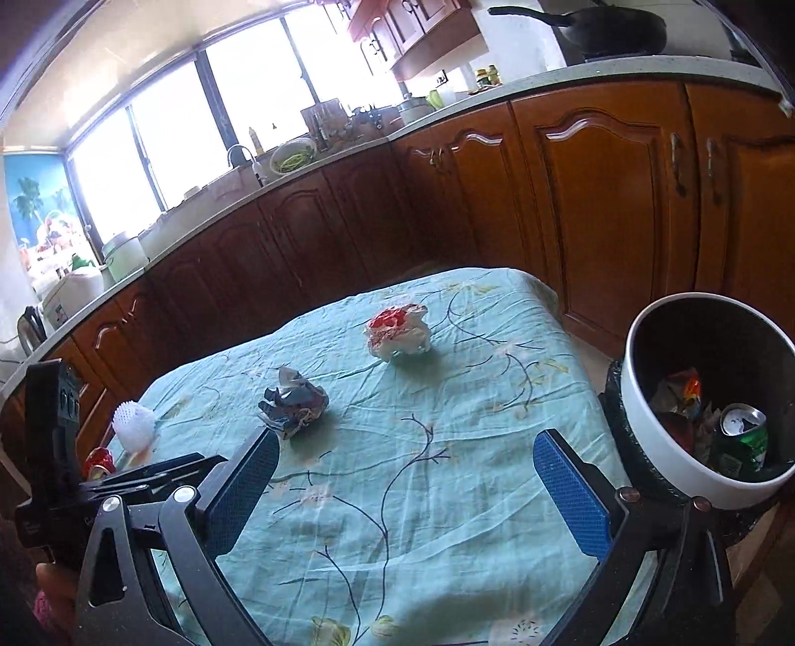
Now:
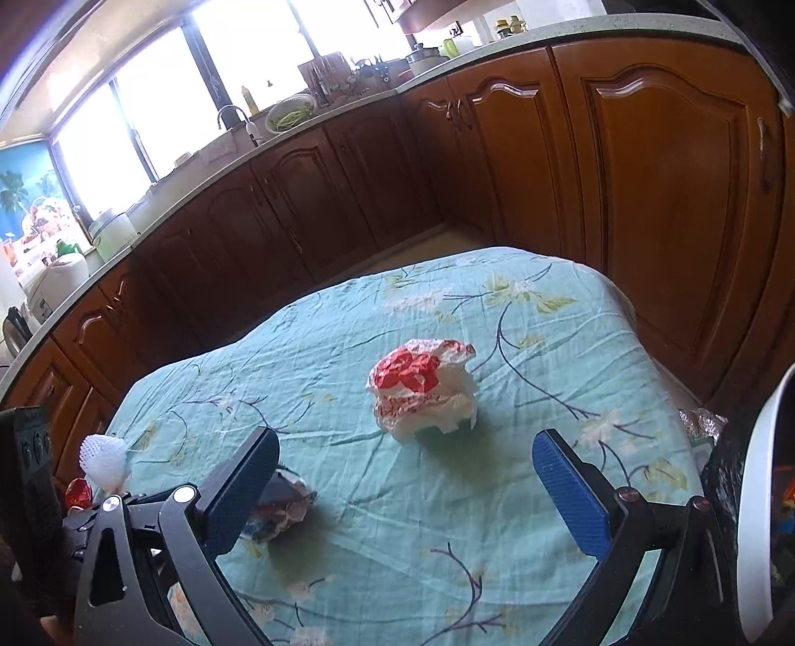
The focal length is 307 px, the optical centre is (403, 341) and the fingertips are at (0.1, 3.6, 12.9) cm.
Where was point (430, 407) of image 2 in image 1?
[400, 334]
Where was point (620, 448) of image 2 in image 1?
[519, 355]
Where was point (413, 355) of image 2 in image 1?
[391, 310]
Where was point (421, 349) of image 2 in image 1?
[396, 307]
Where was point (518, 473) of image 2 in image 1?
[454, 374]
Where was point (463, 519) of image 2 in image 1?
[421, 401]
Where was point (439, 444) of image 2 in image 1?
[407, 366]
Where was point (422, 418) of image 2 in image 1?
[395, 342]
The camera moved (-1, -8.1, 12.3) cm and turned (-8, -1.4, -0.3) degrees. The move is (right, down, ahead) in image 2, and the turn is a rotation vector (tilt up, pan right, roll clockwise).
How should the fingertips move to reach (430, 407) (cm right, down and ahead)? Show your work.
In image 1: (400, 334)
Lens distortion: small
Without the rotation = (400, 334) rotated by (8, 1.4, 0.3) degrees = (408, 291)
Disparity in y = 291 - 407 = -116 px
Pixels from centre = 291 - 341 = -50 px
Depth = (focal length · move down - pixels from centre · move ahead) / disparity = (307 · (-8.1) - (-50) · 12.3) / (-116) = (-2486.7 - (-615)) / (-116) = -1871.7 / (-116) = 16.1 cm
Right of the camera = (x - centre x) · depth / focal length = (430 - 403) · 16.1 / 307 = 1.4 cm
Down from the camera = (y - centre y) · depth / focal length = (407 - 341) · 16.1 / 307 = 3.5 cm
Offset = (right, down, depth) - fingertips = (1.4, 3.5, 16.1) - (0.1, 3.6, 12.9) = (1.3, -0.1, 3.2) cm
If I closed now, would that point be between the fingertips? no
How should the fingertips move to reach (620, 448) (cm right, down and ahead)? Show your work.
In image 1: (519, 355)
Lens distortion: too large to triangulate
Depth ≈ 12.9 cm
Right of the camera ≈ 11.8 cm
Down from the camera ≈ 5.8 cm
Offset = (right, down, depth) - fingertips = (11.8, 5.8, 12.9) - (0.1, 3.6, 12.9) = (11.7, 2.2, 0.0) cm
If I closed now, would that point be between the fingertips? no
